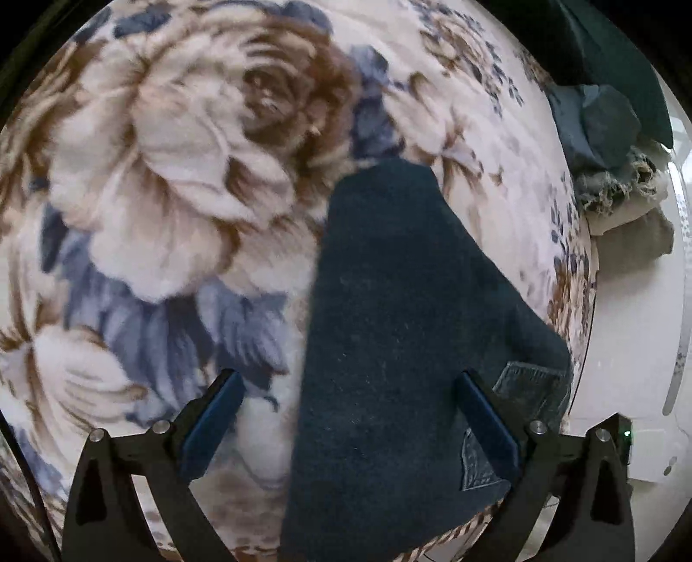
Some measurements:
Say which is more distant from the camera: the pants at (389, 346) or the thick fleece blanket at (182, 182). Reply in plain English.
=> Of the pants at (389, 346) and the thick fleece blanket at (182, 182), the camera is farther from the pants.
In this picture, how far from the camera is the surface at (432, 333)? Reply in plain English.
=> Judging by eye, the surface at (432, 333) is 13.8 cm from the camera.
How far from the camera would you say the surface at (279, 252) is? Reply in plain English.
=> From the lens, the surface at (279, 252) is about 12.1 cm away.
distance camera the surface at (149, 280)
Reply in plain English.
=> The surface at (149, 280) is at a depth of 9.4 cm.
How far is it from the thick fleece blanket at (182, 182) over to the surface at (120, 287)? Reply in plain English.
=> Taking depth into account, the thick fleece blanket at (182, 182) and the surface at (120, 287) are 5.6 cm apart.
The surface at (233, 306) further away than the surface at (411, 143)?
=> No
